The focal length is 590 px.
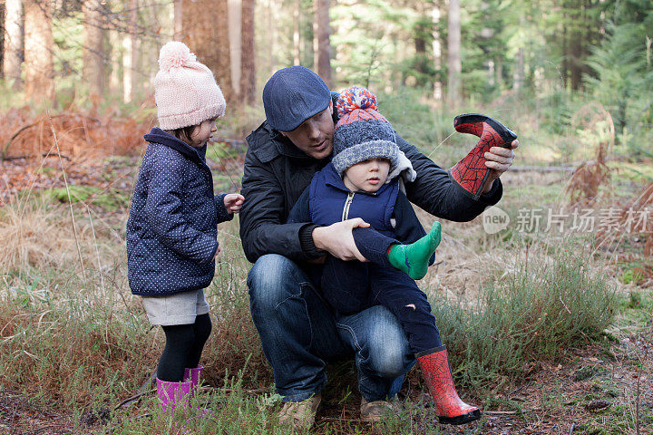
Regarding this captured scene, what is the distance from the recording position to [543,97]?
41.5 ft

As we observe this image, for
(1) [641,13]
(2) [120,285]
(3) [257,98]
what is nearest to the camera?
(2) [120,285]

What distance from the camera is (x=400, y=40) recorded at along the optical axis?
66.0 feet

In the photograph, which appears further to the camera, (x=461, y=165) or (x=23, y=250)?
(x=23, y=250)

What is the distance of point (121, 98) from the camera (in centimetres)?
1215

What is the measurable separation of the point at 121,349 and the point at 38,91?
8504mm

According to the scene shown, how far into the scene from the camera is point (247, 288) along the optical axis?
3.10m

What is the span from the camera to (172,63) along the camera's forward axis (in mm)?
2409

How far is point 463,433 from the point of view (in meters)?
2.34

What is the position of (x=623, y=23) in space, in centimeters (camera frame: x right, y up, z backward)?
(646, 423, -1289)

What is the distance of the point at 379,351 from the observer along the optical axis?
220 cm

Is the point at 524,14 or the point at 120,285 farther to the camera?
the point at 524,14

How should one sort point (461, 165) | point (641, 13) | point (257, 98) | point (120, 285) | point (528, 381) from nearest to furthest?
point (461, 165), point (528, 381), point (120, 285), point (257, 98), point (641, 13)

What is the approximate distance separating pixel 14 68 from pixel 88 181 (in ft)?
22.6

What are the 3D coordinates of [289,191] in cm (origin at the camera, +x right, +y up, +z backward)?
(-16, 11, -254)

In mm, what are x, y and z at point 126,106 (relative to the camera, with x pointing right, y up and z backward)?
(-3314, 1841, -9742)

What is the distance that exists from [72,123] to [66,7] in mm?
2939

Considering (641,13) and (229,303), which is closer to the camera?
(229,303)

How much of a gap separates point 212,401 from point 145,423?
0.79 feet

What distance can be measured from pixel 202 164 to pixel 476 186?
1112 millimetres

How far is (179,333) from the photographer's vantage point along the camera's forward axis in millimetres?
2383

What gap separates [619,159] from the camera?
7726 millimetres

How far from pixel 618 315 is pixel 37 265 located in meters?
3.84
